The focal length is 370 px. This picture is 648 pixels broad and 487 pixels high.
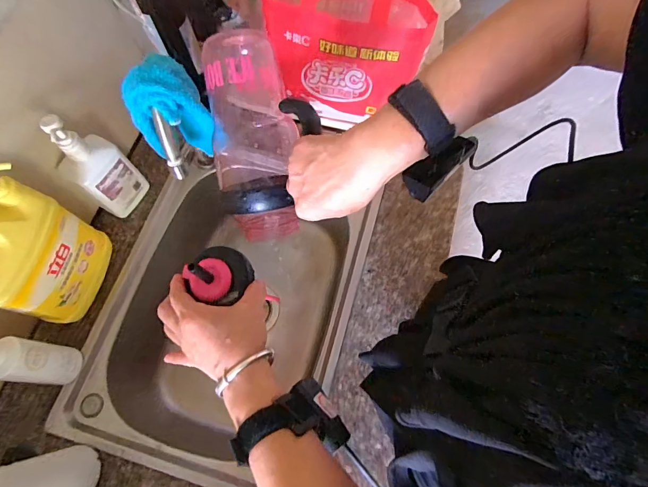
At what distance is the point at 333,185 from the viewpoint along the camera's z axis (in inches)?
12.84

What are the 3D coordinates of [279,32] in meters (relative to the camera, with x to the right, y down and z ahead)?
(-0.065, -0.308, 0.544)

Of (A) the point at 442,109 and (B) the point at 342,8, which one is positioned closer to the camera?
(A) the point at 442,109

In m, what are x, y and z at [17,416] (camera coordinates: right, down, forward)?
(-0.429, 0.241, 0.522)

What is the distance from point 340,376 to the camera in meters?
0.551

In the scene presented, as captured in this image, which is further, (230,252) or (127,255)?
(127,255)

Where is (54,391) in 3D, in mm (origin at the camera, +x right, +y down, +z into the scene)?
(-405, 221, 560)

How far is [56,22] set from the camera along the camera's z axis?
46.7 cm

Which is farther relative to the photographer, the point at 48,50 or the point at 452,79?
the point at 48,50

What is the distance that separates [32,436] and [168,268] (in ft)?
1.107

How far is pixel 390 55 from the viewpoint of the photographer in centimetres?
53.0

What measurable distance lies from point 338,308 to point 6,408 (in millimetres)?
488

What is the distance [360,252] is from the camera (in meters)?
0.618

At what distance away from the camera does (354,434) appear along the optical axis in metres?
0.530

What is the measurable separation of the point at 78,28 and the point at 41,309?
37.7cm

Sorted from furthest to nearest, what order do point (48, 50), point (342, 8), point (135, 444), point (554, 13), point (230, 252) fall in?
point (342, 8) > point (135, 444) > point (48, 50) > point (230, 252) > point (554, 13)

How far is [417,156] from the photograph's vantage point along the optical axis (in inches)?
12.35

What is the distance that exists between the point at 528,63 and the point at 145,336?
71.2cm

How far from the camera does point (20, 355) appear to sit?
0.463 meters

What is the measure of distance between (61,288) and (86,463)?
0.229m

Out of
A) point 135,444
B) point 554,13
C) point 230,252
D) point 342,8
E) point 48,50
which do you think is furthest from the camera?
point 342,8

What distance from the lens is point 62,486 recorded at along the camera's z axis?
1.401 feet

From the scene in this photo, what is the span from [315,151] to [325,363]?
34.3 cm
